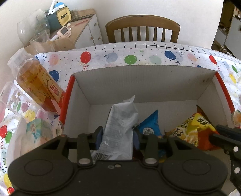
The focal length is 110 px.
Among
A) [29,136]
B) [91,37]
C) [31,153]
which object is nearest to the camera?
[31,153]

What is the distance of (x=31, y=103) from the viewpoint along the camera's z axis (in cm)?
21.8

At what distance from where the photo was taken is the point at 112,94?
225 mm

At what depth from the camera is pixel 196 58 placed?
0.31 meters

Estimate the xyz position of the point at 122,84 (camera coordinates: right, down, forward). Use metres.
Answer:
(0.006, -0.032, 0.202)

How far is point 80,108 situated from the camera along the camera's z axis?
7.92 inches

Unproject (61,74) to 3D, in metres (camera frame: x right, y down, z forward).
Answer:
(-0.186, -0.092, 0.326)

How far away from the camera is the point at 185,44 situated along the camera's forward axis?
3.031 ft

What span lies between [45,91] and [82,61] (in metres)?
0.19

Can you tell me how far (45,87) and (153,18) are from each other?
2.119 feet

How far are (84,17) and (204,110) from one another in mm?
869

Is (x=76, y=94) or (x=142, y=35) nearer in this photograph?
(x=76, y=94)

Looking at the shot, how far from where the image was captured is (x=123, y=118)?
0.14 m

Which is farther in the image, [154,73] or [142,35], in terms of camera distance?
[142,35]

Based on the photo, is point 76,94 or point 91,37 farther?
point 91,37

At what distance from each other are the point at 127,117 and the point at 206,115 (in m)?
0.19

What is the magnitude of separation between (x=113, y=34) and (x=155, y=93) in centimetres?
52.9

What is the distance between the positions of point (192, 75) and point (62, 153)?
0.22m

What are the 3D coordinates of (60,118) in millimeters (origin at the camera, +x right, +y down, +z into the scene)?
(-79, 21, 138)

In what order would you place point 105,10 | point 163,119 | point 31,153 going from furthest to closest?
point 105,10, point 163,119, point 31,153

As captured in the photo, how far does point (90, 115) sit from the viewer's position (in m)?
0.24

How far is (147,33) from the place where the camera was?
23.46 inches

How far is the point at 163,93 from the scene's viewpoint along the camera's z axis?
21.8 cm
